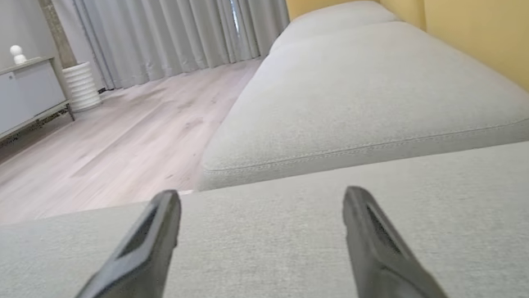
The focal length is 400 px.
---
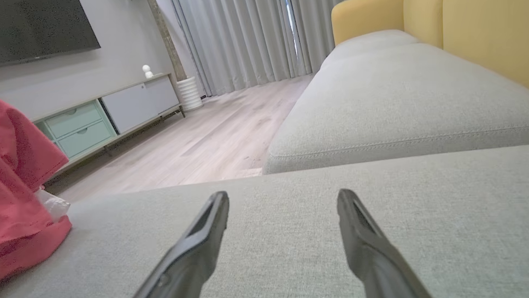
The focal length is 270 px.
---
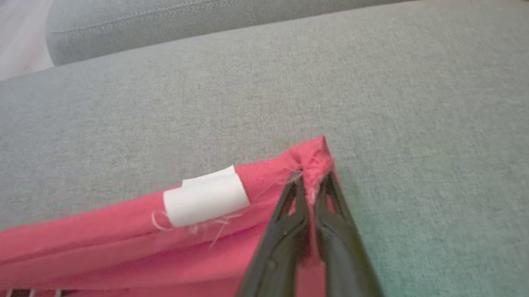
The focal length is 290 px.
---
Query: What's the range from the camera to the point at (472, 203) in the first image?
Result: 0.32 m
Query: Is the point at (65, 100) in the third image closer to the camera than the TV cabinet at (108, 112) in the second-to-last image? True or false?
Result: true
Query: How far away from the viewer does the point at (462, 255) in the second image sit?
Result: 0.17 m
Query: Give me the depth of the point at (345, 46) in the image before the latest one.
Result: 1.95 m
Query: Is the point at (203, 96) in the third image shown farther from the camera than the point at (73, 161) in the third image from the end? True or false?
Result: false
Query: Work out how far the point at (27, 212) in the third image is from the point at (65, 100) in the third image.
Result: 0.11 m
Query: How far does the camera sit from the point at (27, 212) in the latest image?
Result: 0.20 m
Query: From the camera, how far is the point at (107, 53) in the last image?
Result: 0.43 m
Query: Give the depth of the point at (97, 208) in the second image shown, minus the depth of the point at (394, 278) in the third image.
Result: 0.31 m
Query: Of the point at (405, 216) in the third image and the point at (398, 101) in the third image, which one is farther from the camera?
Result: the point at (398, 101) in the third image
